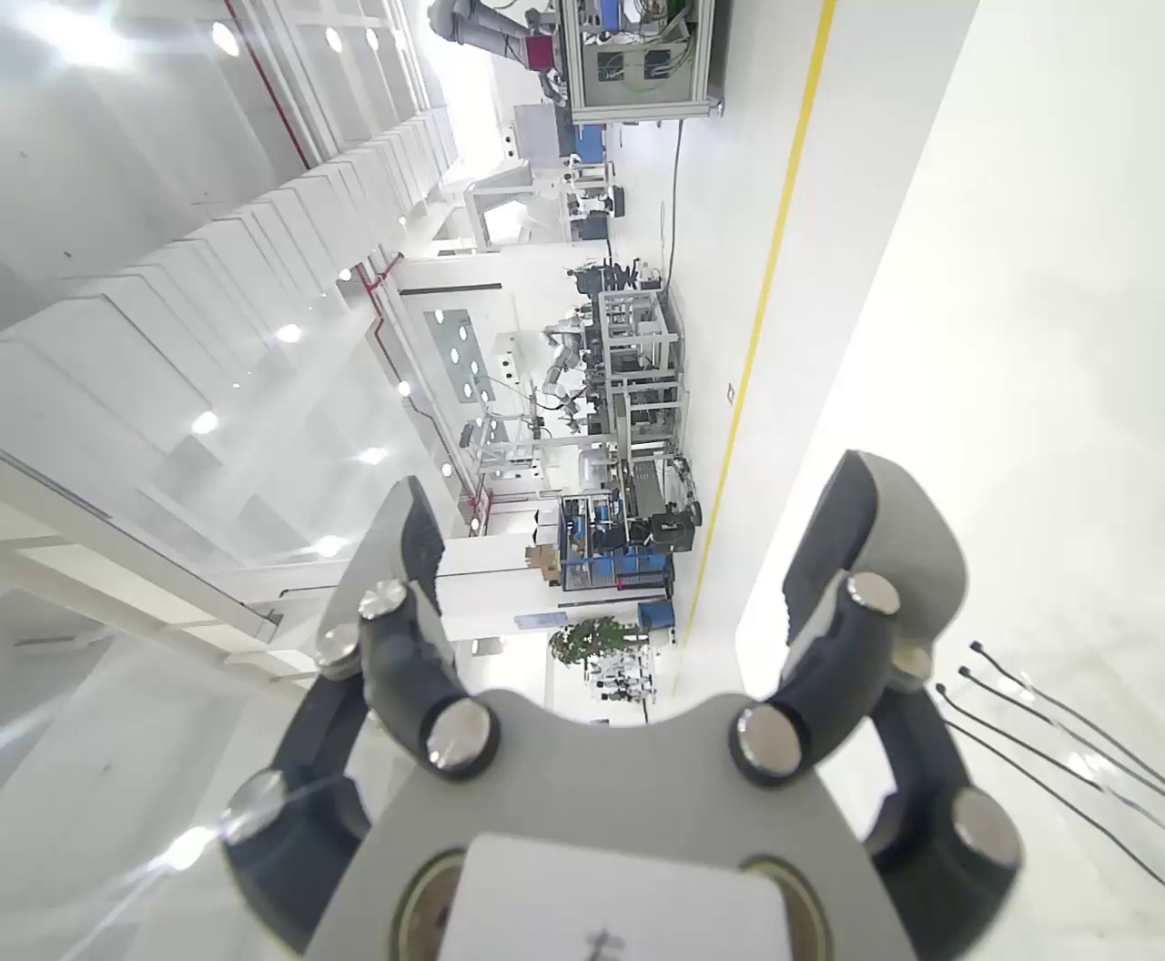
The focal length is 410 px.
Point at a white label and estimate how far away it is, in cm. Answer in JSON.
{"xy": [628, 896], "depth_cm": 4.4}
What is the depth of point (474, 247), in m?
6.385
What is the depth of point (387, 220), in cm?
514.1
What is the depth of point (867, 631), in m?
0.069
